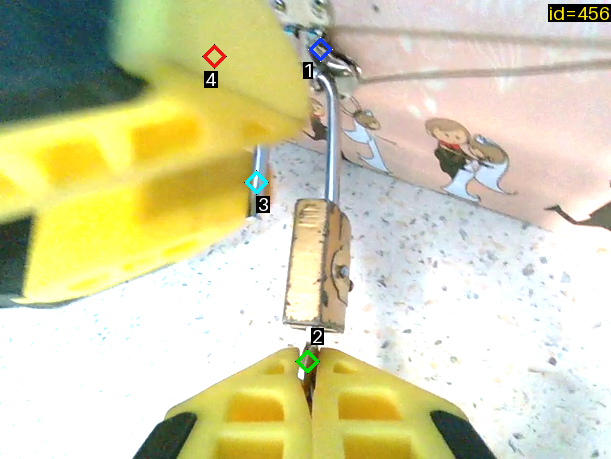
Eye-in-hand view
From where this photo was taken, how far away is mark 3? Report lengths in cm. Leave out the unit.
10.3
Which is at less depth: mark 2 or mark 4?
mark 4
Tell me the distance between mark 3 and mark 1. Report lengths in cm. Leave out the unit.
4.0
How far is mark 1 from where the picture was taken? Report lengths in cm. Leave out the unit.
10.1
